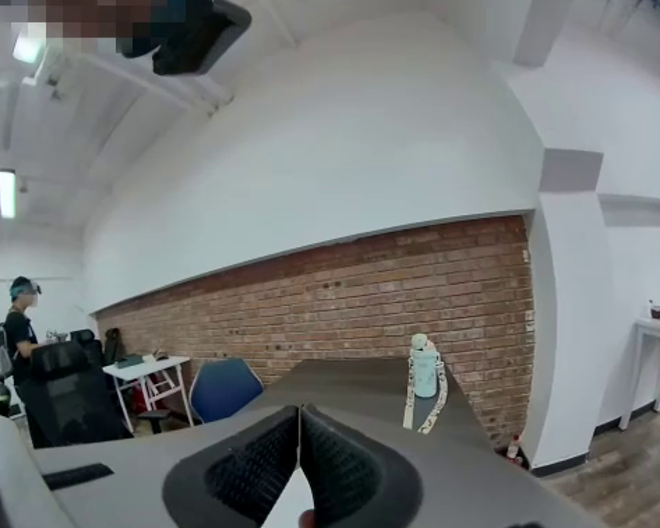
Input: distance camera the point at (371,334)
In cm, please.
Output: About 122.2 centimetres.
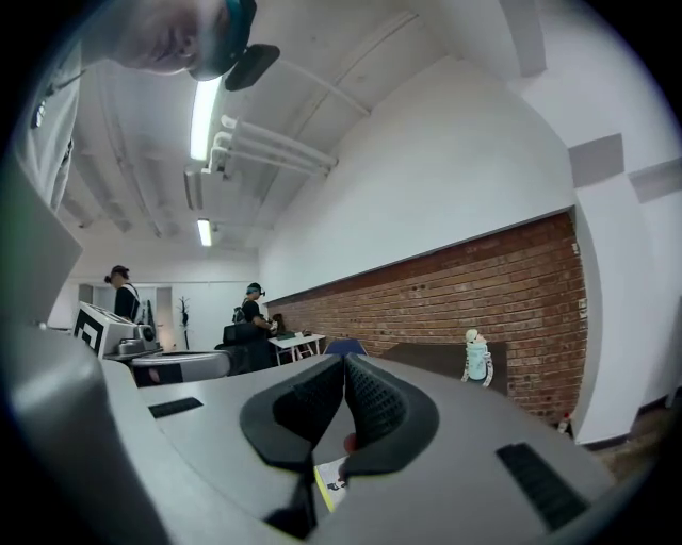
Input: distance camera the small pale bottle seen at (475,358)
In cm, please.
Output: About 55.6 centimetres.
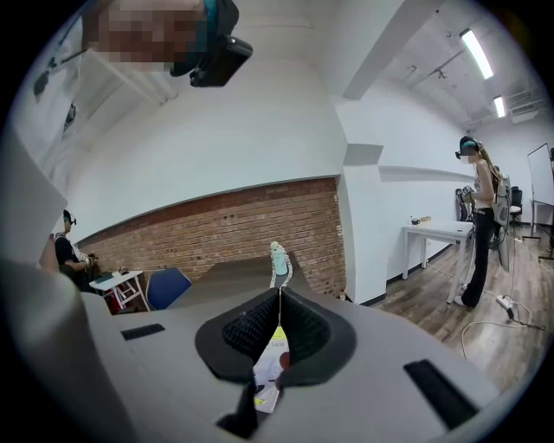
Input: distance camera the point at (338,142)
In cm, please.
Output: About 108.4 centimetres.
